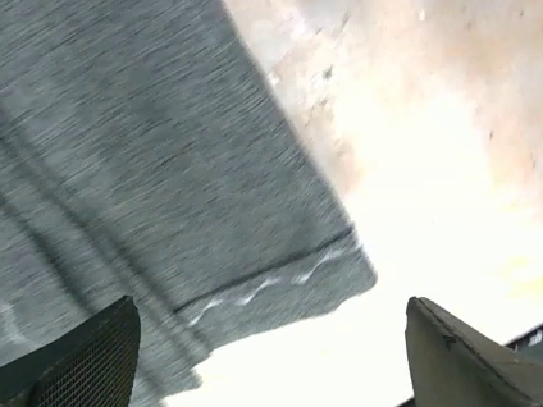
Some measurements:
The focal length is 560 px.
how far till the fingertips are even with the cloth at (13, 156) 4cm
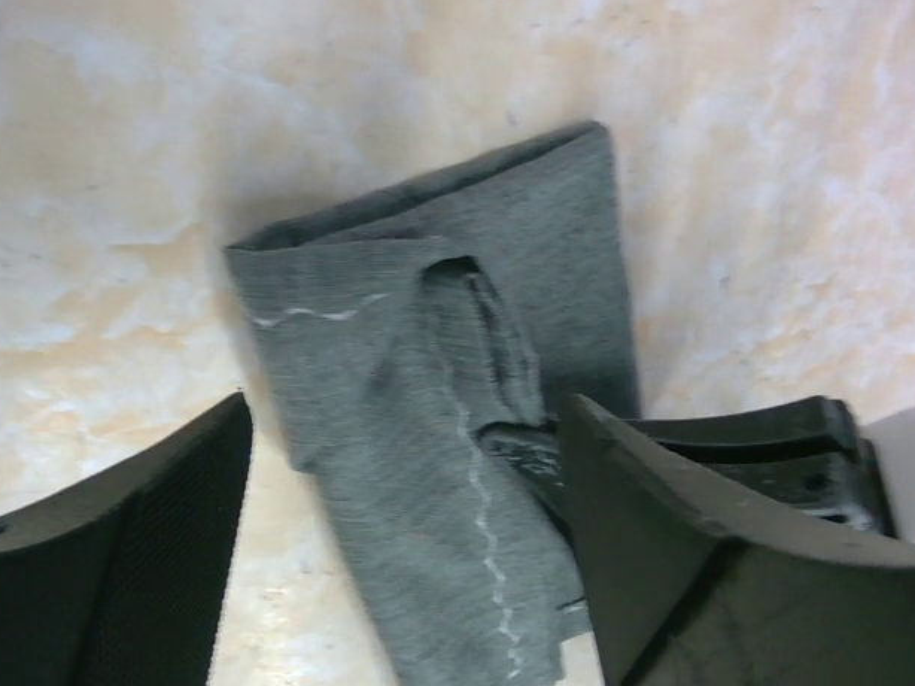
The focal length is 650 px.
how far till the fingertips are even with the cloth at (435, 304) 7cm
